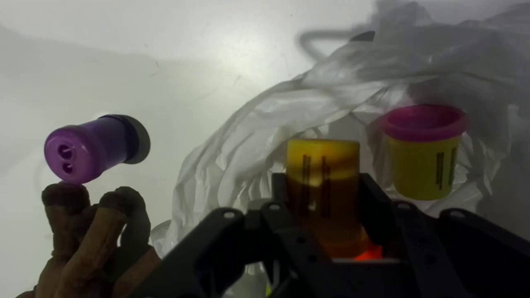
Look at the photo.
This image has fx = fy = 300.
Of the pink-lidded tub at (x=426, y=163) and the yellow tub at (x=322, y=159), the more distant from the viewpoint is the pink-lidded tub.
